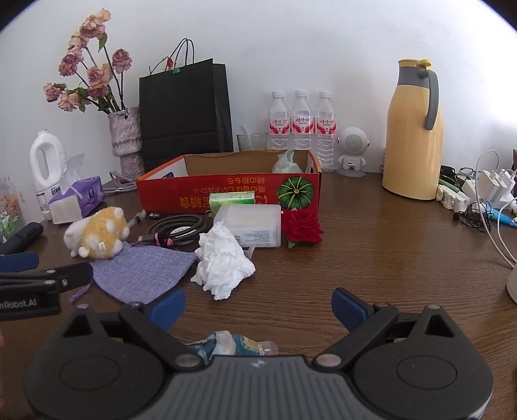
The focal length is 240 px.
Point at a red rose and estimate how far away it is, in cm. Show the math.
Location: (302, 226)
Endpoints: (281, 226), (320, 226)
Size in pixels = 320 − 281 = 39 px
True size ≈ 5.1 cm
Distance = focal length × true size / size in pixels = 240 × 5.1 / 39 = 31.4 cm
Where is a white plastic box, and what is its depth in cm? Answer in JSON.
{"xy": [255, 226], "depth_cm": 29.0}
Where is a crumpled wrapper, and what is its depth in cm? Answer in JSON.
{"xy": [232, 344], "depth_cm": 16.6}
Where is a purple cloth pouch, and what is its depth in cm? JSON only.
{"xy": [142, 271], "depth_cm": 26.5}
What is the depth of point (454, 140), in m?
0.531
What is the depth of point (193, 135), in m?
0.586
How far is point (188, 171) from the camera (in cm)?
61.6
